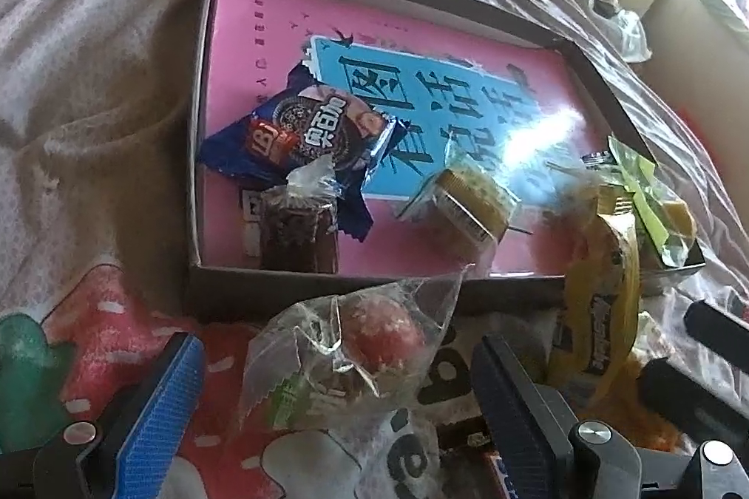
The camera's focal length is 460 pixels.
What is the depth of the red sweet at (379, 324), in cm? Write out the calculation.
Physical size ≈ 2.1 cm
Endpoints: (373, 293), (388, 368)
Size in the image = √((388 − 373)² + (368 − 293)²) = 76 px
Depth = focal length × physical size / size in the image = 460 × 2.1 / 76 = 12.7 cm
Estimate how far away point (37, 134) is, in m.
0.152
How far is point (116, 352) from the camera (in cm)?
10.7
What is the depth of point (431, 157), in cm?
22.3
